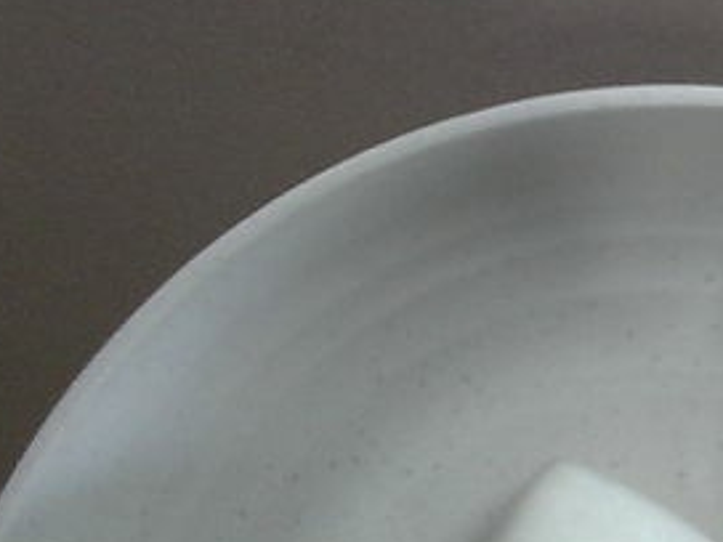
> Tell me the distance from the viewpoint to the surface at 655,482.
Roughly 0.181 meters.
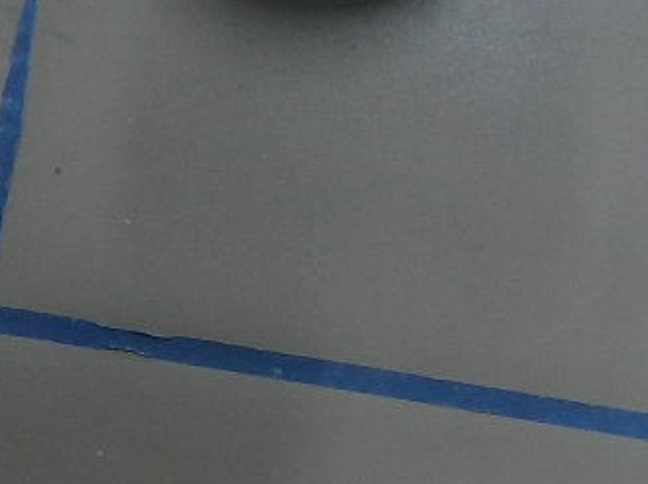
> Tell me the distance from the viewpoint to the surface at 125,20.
Roughly 0.350 meters.
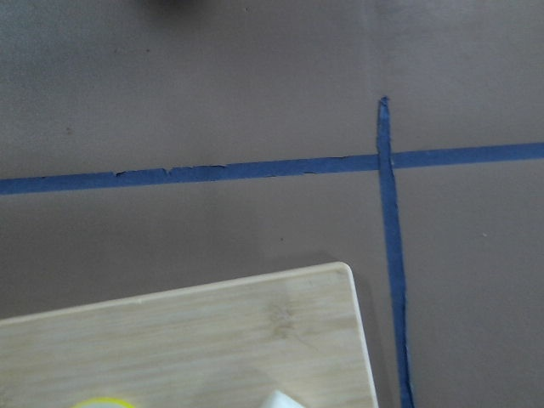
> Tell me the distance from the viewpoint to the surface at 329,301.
Roughly 0.219 meters.
